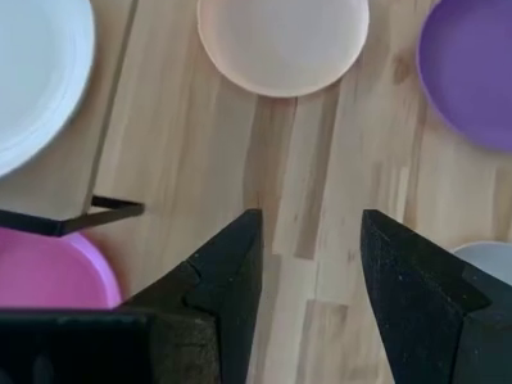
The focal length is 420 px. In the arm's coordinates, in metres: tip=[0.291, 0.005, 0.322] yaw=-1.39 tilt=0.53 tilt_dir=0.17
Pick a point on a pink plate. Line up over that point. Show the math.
Pink plate: at (14, 270)
Going straight down, the gripper lands at: (289, 232)
Error right in the image ~ -0.283 m
Error up in the image ~ -0.039 m
Image right, in the arm's axes = (cos(yaw), sin(yaw)) = (cos(-1.39), sin(-1.39)) = (0.180, -0.984)
Image up, in the arm's axes = (-sin(yaw), cos(yaw)) = (0.984, 0.180)
Move = error right * image right + error up * image up = -0.283 * (0.180, -0.984) + (-0.039) * (0.984, 0.180) = (-0.089, 0.271) m
Goal = tip + move = (0.291, 0.005) + (-0.089, 0.271) = (0.202, 0.276) m
Distance to move = sqrt((-0.089)**2 + 0.271**2) = 0.285 m
Lined up before moving (within 0.02 m)? 0.285 >= 0.02, so no
